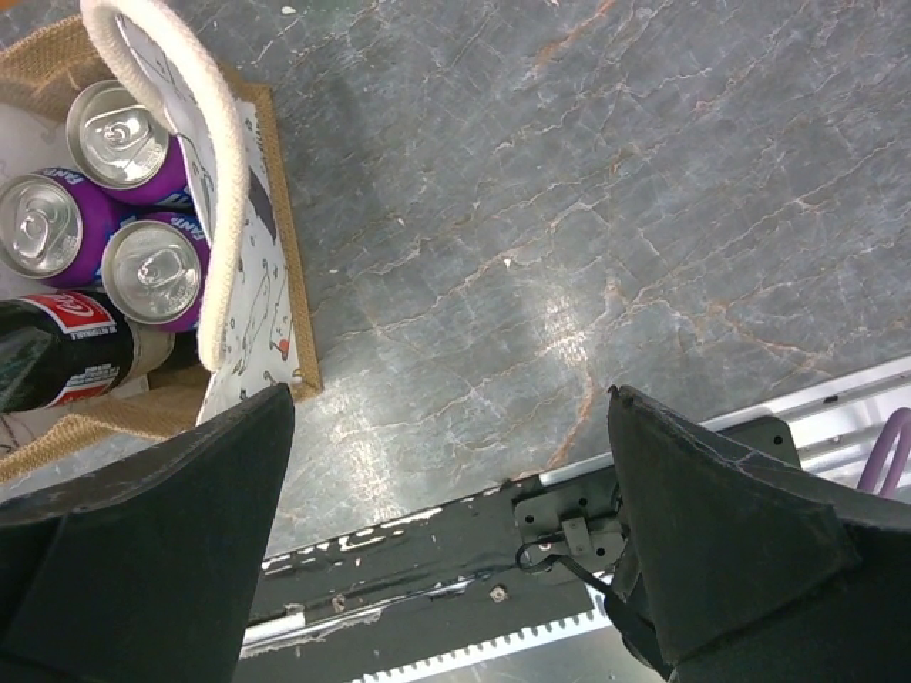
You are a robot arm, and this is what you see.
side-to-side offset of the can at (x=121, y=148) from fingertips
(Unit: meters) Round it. Looks like 0.17 m left.
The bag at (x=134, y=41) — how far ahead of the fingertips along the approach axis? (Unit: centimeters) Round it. Roughly 15 cm.
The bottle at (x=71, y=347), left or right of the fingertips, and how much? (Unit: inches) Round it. Roughly 7 in left for the bottle at (x=71, y=347).
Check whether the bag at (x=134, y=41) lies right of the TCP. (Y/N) N
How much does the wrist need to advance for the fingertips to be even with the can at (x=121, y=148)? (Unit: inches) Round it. 7 in more.
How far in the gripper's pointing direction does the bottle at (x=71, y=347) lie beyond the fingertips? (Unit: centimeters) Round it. That'd be 9 cm.
